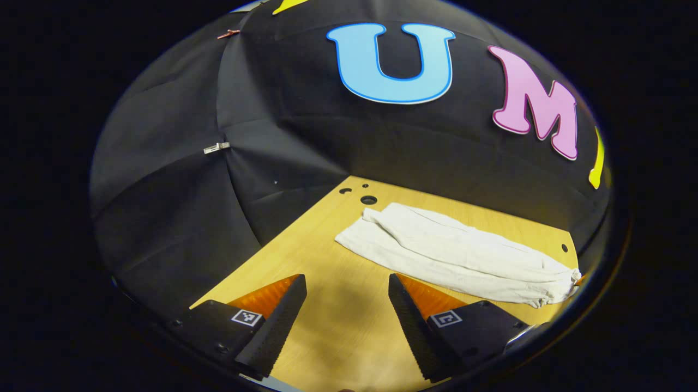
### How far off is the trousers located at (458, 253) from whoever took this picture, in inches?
13.6 inches.

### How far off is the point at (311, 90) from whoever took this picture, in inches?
17.3 inches.

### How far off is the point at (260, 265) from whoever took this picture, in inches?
13.3 inches.

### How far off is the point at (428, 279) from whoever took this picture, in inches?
11.8 inches.

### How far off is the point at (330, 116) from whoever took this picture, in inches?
19.5 inches.

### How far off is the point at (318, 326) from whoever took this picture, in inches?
8.9 inches.

